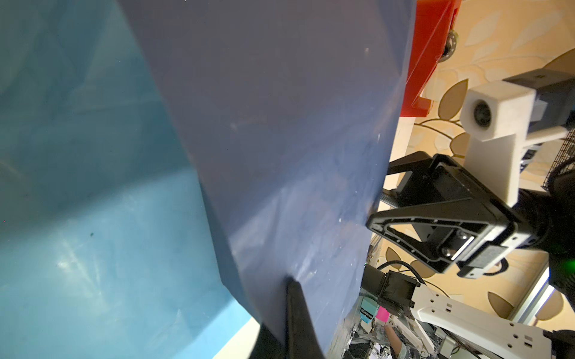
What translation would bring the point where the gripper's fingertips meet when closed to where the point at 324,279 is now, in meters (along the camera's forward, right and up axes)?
(0.035, 0.025, -0.011)

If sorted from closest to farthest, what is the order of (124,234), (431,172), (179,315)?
(124,234), (179,315), (431,172)

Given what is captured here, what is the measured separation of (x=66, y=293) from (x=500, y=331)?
59.2cm

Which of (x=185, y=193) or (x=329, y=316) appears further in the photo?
(x=329, y=316)

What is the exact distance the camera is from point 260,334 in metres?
0.064

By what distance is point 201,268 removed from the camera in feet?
0.468

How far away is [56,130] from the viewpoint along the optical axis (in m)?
0.072

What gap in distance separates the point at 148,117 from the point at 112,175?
0.029m

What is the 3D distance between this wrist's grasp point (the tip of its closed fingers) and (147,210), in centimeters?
8.0

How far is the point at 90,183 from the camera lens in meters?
0.084

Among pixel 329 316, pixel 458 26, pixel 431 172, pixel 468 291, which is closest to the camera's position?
pixel 329 316

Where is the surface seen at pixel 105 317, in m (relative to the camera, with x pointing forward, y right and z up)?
(0.102, -0.093, -0.067)

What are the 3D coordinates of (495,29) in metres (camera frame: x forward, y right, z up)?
(0.523, 0.547, 0.366)

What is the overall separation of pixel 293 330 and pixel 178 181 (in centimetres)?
8.9

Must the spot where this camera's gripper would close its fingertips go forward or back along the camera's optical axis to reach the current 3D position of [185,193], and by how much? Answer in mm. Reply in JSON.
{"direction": "forward", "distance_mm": 21}

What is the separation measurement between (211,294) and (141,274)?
2.49 inches

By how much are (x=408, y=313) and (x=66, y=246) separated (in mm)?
575

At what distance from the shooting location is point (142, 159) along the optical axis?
0.313 feet

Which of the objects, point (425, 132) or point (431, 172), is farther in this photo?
point (425, 132)

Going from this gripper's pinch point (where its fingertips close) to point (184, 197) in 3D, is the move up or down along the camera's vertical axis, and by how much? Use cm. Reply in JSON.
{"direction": "up", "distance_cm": 4.0}

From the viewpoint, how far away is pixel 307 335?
2.50 inches

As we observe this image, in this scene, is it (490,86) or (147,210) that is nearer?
(147,210)

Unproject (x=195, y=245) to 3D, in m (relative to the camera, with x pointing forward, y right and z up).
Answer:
(0.133, -0.060, -0.042)

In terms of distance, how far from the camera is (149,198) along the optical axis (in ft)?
0.337

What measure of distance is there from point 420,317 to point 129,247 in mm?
553

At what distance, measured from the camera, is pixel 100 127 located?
0.081 meters

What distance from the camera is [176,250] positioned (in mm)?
123
